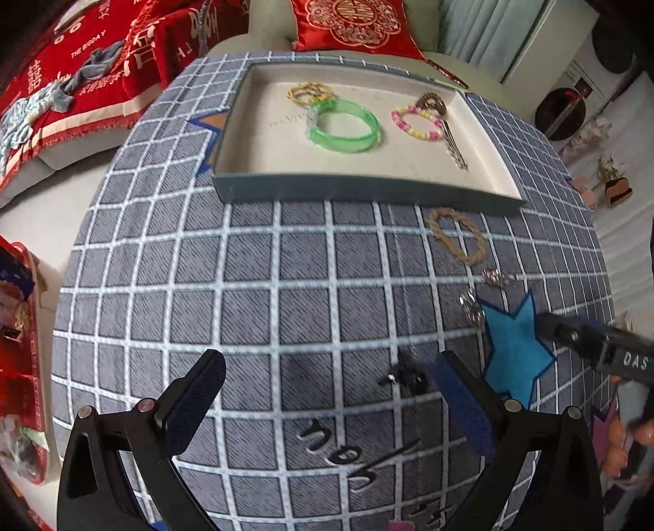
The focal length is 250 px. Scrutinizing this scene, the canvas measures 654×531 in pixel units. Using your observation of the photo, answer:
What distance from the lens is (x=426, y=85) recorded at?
25.7 centimetres

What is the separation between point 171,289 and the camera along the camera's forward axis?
6.16 inches

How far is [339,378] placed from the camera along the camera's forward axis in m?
0.153

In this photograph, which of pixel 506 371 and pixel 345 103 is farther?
pixel 345 103

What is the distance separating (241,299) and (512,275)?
24.1cm

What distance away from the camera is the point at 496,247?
0.678 ft

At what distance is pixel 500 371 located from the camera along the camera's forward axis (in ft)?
0.549

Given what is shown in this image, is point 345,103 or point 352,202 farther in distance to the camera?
point 345,103

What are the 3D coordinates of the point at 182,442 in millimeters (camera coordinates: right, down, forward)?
(-49, 55, 60)

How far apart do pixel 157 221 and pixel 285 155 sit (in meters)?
0.126

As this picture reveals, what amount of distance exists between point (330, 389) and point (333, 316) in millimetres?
48

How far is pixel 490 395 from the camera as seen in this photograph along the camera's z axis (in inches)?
2.70

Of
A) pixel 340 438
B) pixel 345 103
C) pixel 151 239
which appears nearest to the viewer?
pixel 340 438

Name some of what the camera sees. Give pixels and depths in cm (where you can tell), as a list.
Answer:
- green bangle (343, 125)
- braided brown bracelet (457, 235)
- black clip (404, 374): 15.8 cm
- red cushion (351, 20)
- pink-yellow bead bracelet (415, 122)
- shallow tray (368, 191): 18.4 cm

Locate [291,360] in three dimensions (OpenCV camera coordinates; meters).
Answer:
(-0.024, 0.052, 0.153)

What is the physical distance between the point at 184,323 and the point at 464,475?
24.5 cm

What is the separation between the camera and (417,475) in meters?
0.134

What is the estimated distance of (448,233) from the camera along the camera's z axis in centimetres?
20.2
